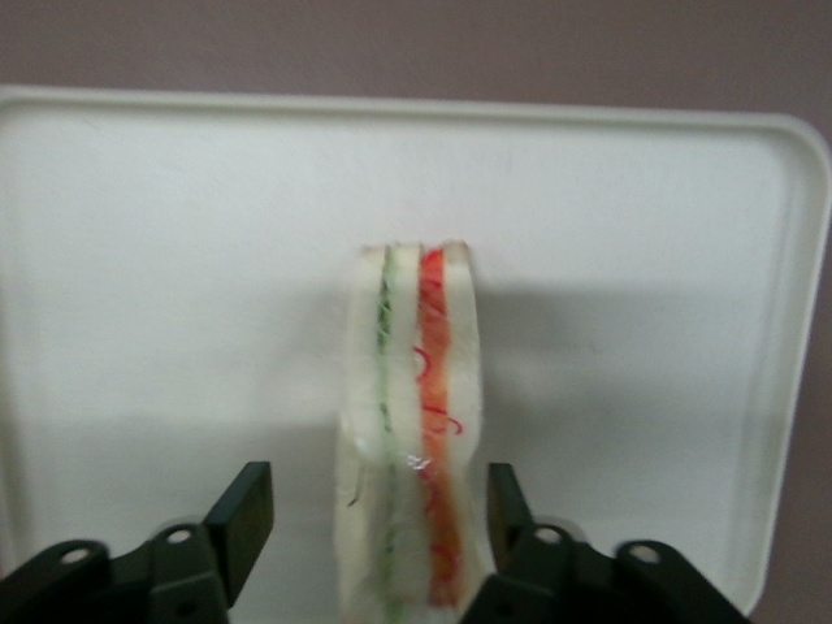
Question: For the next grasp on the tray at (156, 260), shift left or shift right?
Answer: left

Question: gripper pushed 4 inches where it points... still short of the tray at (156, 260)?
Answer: no

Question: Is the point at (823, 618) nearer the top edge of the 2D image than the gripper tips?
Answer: no

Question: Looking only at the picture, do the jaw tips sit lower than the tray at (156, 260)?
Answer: yes

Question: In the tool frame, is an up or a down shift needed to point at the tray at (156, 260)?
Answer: up

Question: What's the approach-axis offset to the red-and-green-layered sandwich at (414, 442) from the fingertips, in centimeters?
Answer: 1.6 centimeters

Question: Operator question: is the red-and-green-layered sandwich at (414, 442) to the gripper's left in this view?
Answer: no

